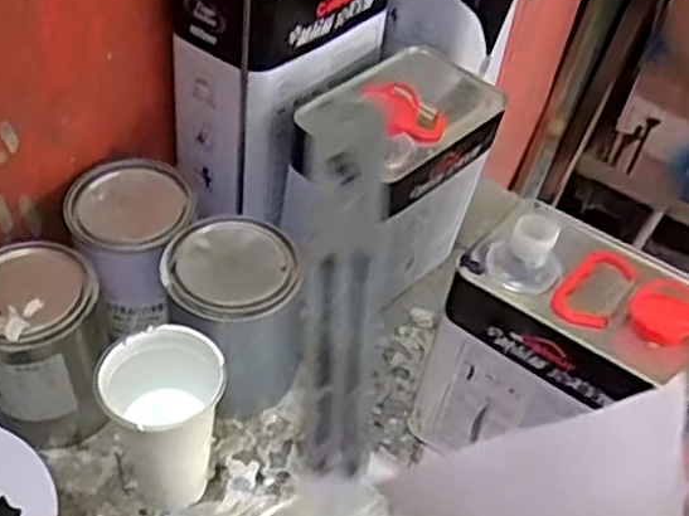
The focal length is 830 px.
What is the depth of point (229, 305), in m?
0.62
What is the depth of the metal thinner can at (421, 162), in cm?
73.0
